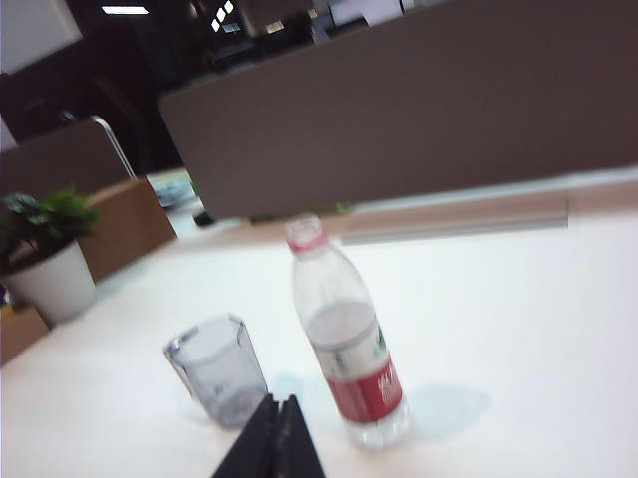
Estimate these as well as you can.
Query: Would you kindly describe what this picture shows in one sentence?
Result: A gripper's dark tip points toward a clear glass and a plastic bottle on a white table, with a potted plant to the left and a dark divider panel behind.
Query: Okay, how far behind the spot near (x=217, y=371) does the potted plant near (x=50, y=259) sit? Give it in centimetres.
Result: 44.4
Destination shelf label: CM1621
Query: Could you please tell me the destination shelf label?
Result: The destination shelf label is CM1621.
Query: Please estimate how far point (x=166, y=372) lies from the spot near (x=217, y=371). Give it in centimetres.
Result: 24.1
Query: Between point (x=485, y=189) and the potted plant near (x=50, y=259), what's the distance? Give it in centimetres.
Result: 85.4
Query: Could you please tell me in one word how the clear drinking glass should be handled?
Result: Gently
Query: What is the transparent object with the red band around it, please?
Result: It is a plastic bottle with a red label.
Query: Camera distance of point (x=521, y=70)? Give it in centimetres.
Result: 69.5
